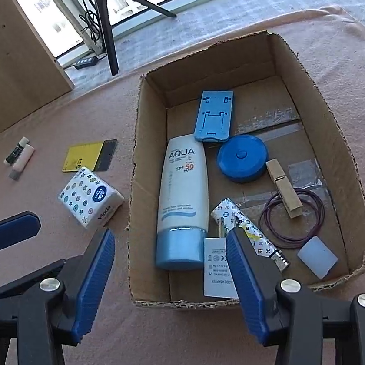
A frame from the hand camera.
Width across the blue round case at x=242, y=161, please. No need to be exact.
roughly 0.05 m
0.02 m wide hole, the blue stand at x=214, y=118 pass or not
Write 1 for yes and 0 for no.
0
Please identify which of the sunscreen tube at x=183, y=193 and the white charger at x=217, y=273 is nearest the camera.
the white charger
